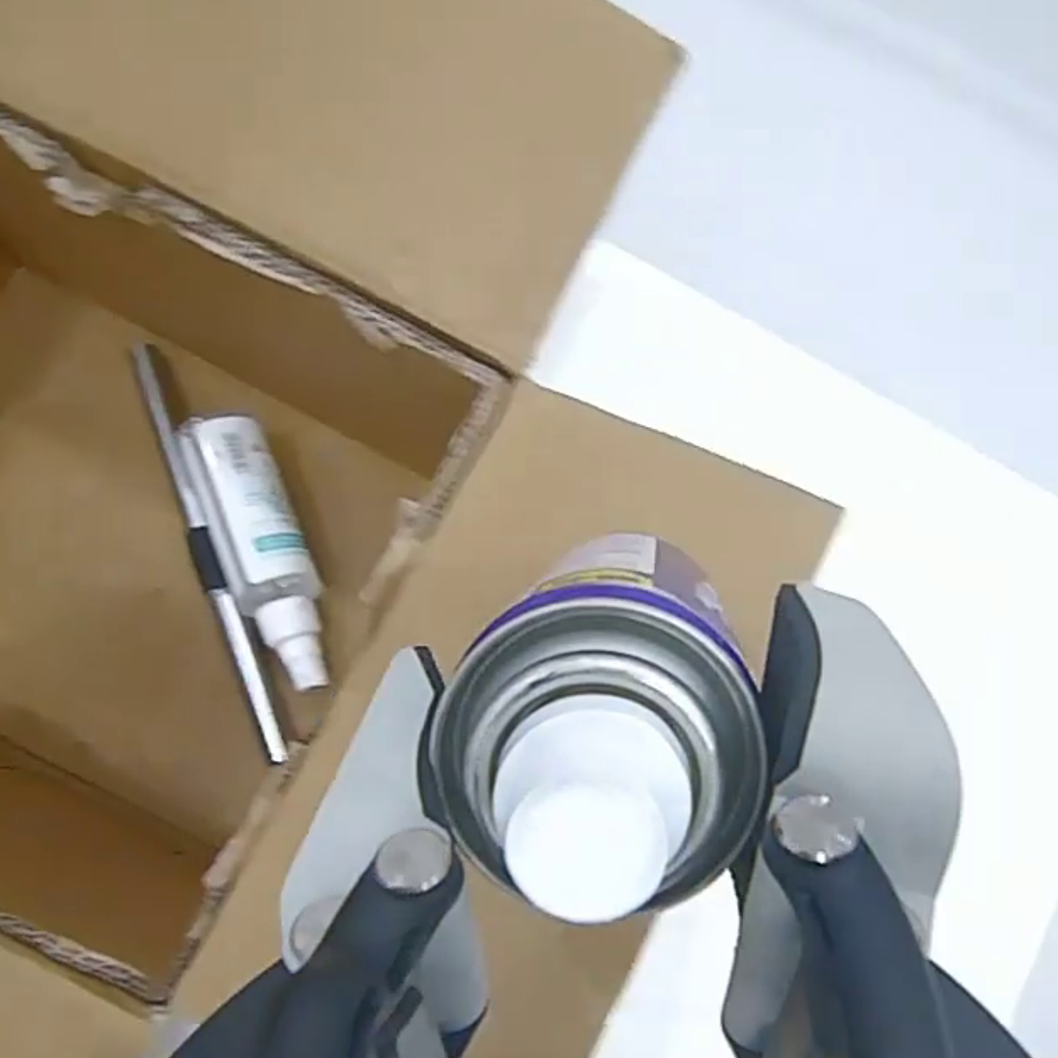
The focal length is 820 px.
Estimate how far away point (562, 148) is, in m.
0.269
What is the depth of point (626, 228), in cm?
113.8
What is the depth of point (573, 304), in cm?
45.6
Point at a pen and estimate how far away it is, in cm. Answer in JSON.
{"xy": [229, 606], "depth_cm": 39.5}
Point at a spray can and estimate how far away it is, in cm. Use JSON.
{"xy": [594, 696], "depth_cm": 9.6}
